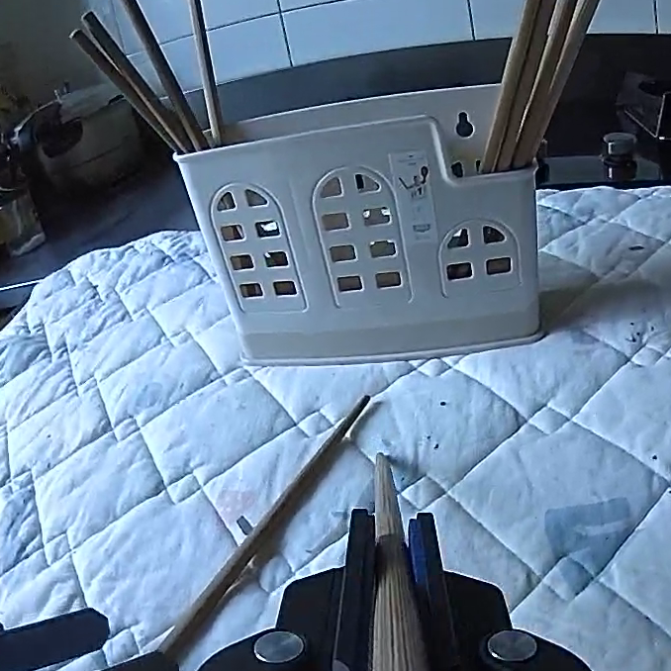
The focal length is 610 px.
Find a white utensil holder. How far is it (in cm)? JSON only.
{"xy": [354, 229], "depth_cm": 32.0}
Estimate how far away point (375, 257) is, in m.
0.331
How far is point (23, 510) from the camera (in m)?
0.306
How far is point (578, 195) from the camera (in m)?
0.523
